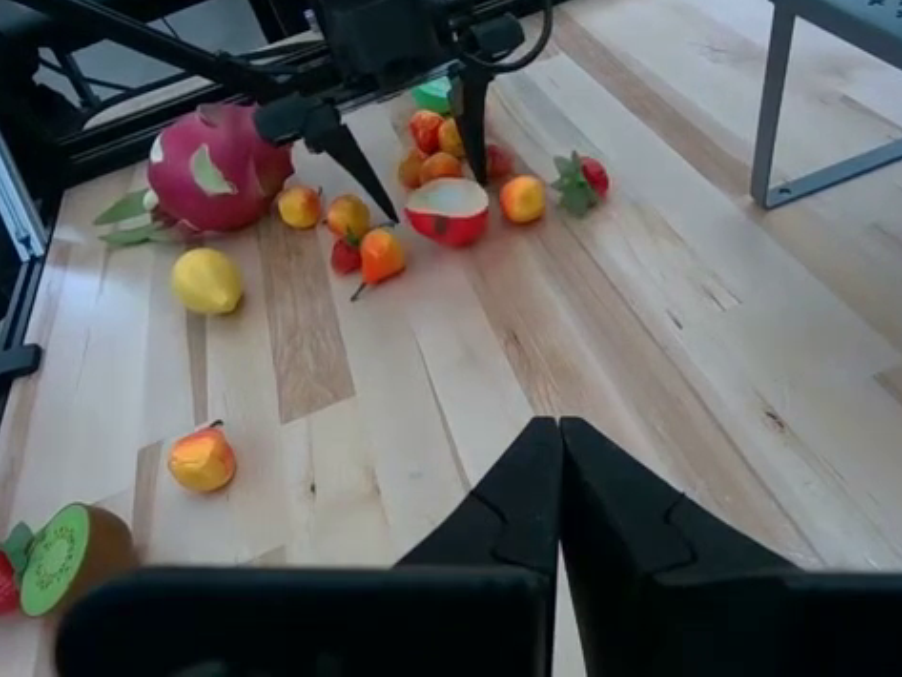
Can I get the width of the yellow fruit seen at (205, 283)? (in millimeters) About 43 mm, judging by the image.
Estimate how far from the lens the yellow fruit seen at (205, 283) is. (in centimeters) 40.7 cm, roughly.
